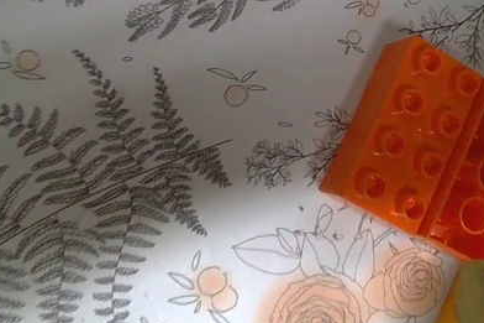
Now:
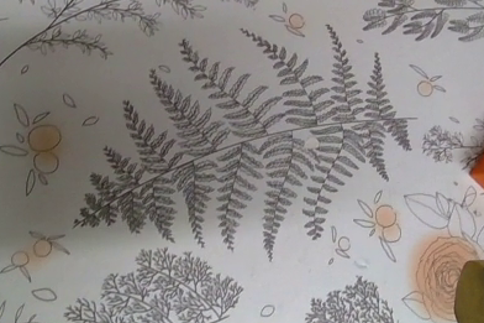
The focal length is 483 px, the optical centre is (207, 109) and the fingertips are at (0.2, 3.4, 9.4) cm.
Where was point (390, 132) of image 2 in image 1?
[197, 170]
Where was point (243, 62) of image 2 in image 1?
out of view
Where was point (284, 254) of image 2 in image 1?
out of view
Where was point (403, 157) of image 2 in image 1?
[221, 198]
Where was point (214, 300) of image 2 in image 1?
out of view
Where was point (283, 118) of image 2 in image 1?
[39, 200]
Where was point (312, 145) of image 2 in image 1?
[90, 223]
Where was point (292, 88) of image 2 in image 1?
[42, 156]
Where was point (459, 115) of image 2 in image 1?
[292, 116]
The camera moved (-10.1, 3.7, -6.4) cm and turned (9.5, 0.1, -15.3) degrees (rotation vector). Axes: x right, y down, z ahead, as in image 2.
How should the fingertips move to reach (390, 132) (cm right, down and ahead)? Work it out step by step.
Same point in image 1: (197, 170)
Lens distortion: small
With the camera's turn undone = (197, 170) rotated by (-9.5, -0.1, 15.3) degrees = (169, 248)
Disparity in x = 169 − 390 = -221 px
Pixels from centre = 169 − 207 = -38 px
Depth = (focal length × move right − pixels from centre × move ahead) ÷ disparity = (483 × (-10.1) − (-38) × (-6.4)) ÷ (-221) = (-4878.3 − 243.2) ÷ (-221) = -5121.5 ÷ (-221) = 23.2 cm
Right of the camera = (x − centre x) × depth ÷ focal length = (390 − 207) × 23.2 ÷ 483 = 8.8 cm
Down from the camera = (y − centre y) × depth ÷ focal length = (132 − 109) × 23.2 ÷ 483 = 1.1 cm
From the fingertips = (right, down, depth) − fingertips = (8.8, 1.1, 23.2) − (0.2, 3.4, 9.4) = (8.6, -2.3, 13.8) cm
Between the fingers? no
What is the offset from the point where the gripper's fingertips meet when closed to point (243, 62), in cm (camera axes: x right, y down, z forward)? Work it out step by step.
Same point in image 1: out of view, so can't triangulate
Depth by eye ≈ 22.0 cm
Right of the camera = (x − centre x) × depth ÷ focal length = (243 − 207) × 22.0 ÷ 483 = 1.6 cm
Down from the camera = (y − centre y) × depth ÷ focal length = (62 − 109) × 22.0 ÷ 483 = -2.1 cm
From the fingertips = (right, down, depth) − fingertips = (1.6, -2.1, 22.0) − (0.2, 3.4, 9.4) = (1.4, -5.5, 12.6) cm
Between the fingers? no
